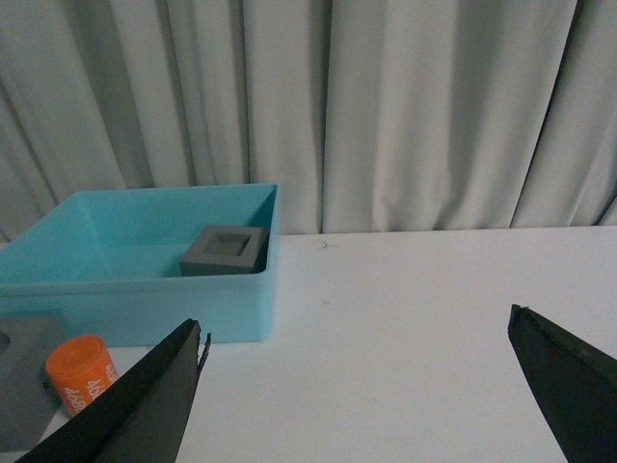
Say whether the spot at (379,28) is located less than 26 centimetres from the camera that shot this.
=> no
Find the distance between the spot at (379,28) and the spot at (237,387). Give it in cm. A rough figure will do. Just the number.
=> 45
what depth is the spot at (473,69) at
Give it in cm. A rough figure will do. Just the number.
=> 51
